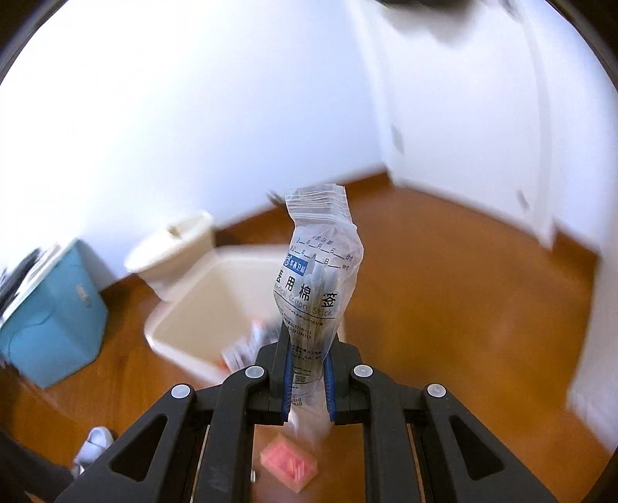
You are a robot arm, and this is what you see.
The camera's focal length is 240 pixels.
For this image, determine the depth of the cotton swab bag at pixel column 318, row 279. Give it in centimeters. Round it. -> About 9 centimeters
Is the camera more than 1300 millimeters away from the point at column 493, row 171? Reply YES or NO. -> NO
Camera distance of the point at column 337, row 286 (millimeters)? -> About 85 millimeters
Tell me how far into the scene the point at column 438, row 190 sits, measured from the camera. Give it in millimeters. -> About 1030 millimeters
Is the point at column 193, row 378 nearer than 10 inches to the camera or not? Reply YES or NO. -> NO
